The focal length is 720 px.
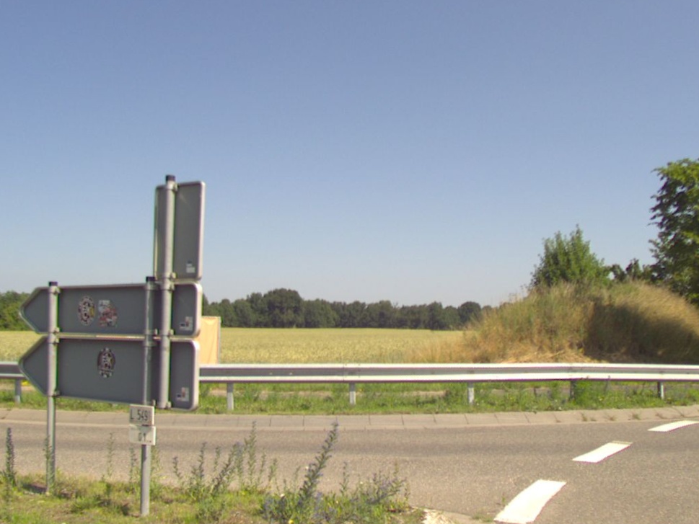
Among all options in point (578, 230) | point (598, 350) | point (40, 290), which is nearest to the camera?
point (40, 290)

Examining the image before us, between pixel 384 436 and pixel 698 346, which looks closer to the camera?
pixel 384 436

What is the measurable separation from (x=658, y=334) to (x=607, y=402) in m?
15.9

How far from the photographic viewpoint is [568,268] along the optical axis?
43427 millimetres

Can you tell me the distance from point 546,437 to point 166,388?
6.49m

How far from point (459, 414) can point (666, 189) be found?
1833cm

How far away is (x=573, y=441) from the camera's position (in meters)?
9.27

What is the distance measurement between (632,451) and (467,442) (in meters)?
1.99

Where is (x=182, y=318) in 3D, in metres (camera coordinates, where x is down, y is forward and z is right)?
(0.37, 4.67, -1.09)

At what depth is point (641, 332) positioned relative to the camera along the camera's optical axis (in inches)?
1046

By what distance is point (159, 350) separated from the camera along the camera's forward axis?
15.5 feet

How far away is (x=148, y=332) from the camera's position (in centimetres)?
467

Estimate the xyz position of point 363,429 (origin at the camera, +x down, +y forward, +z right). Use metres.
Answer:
(2.44, 10.63, 0.21)

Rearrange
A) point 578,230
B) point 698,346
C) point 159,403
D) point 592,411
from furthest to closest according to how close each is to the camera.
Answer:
point 578,230 > point 698,346 > point 592,411 > point 159,403

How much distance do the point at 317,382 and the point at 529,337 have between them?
1506cm

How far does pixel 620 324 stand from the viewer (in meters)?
26.3

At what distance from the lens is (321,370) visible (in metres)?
11.4

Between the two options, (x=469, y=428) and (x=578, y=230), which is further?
(x=578, y=230)

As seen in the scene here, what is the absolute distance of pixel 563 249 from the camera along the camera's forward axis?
146ft

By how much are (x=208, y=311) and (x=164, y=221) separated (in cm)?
67

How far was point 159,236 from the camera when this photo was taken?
15.8ft

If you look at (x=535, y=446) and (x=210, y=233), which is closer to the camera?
(x=210, y=233)

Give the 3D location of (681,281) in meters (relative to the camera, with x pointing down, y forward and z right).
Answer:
(1.52, 55.60, 25.35)
